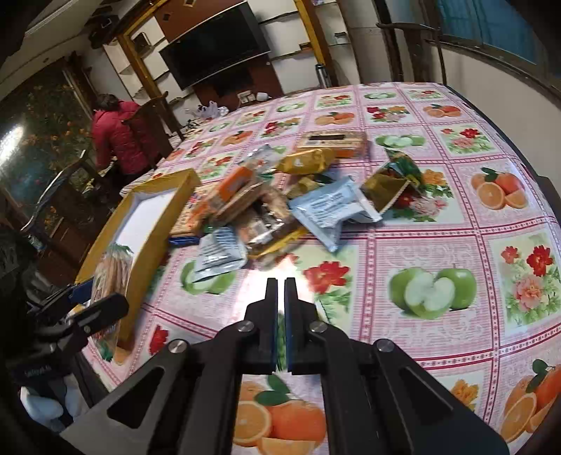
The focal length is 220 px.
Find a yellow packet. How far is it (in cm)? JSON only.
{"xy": [314, 160], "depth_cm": 25.5}
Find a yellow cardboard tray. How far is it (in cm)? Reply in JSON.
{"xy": [149, 258], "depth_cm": 26.2}
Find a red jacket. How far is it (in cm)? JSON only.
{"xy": [114, 138], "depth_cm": 101.8}
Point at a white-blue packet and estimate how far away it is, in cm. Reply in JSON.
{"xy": [322, 209], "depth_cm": 21.1}
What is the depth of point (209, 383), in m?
0.045
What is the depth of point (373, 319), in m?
0.149
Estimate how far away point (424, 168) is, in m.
0.226
